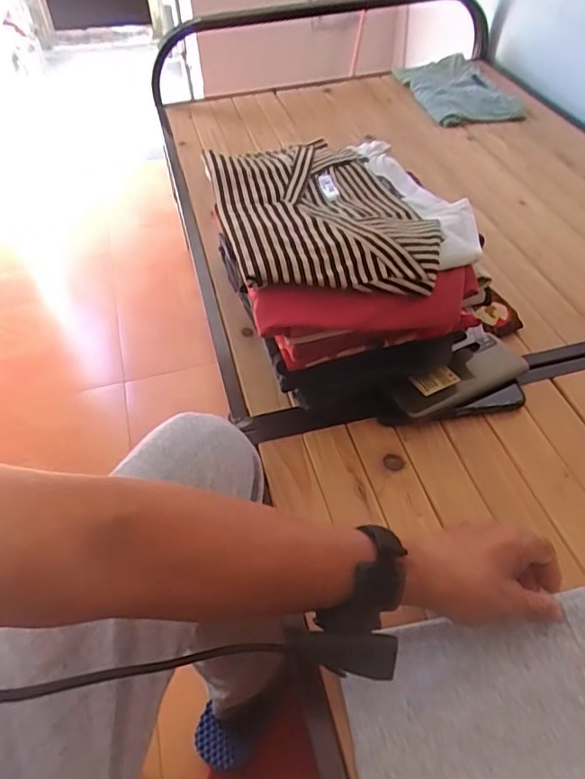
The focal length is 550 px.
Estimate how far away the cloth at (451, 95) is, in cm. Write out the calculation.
Edge pixels: (394, 73), (525, 116)
True span ≈ 31.5 cm
Span in the image = √((525 − 394)² + (116 − 73)²) = 138 px
Depth = focal length × true span / span in the image = 550 × 31.5 / 138 = 125.5 cm
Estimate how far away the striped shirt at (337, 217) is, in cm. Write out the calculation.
Edge pixels: (215, 211), (439, 225)
True span ≈ 25.5 cm
Span in the image = √((439 − 215)² + (225 − 211)²) = 224 px
Depth = focal length × true span / span in the image = 550 × 25.5 / 224 = 62.6 cm
